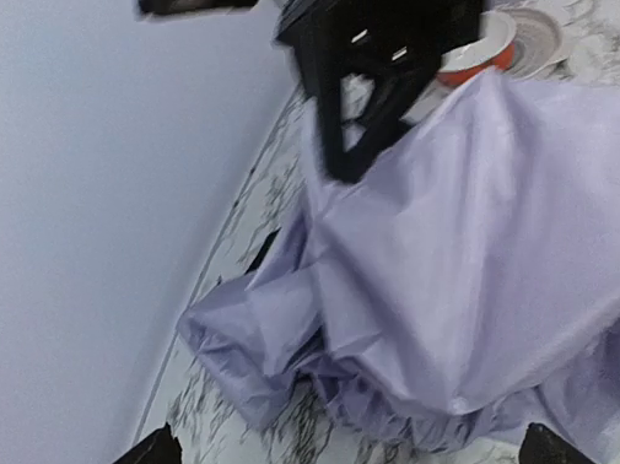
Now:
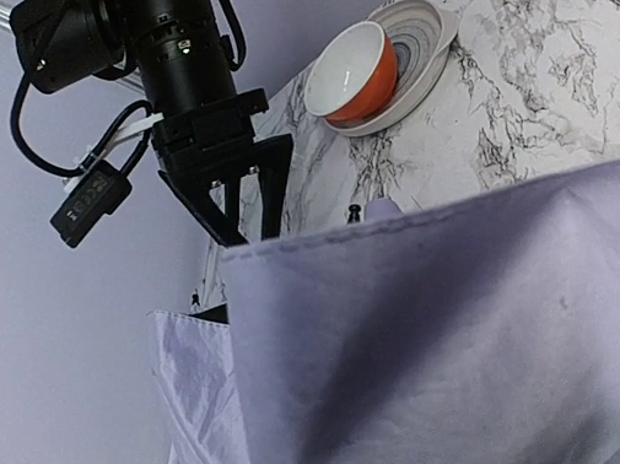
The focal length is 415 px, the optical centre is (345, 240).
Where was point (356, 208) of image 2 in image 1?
hidden
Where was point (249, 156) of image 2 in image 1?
moved
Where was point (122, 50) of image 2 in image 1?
moved
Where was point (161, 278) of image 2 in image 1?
[217, 152]
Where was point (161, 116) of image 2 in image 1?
moved
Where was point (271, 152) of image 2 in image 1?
moved
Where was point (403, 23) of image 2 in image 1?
[524, 28]
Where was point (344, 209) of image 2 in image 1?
hidden
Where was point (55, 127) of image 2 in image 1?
out of view
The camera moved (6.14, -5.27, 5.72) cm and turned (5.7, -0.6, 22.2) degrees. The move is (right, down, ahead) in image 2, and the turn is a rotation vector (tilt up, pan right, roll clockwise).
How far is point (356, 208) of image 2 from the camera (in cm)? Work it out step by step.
Match in image 1: hidden, so can't triangulate
Depth ≈ 40.8 cm
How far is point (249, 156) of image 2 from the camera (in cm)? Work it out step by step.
Match in image 1: it moved, so can't triangulate
Depth ≈ 20.5 cm
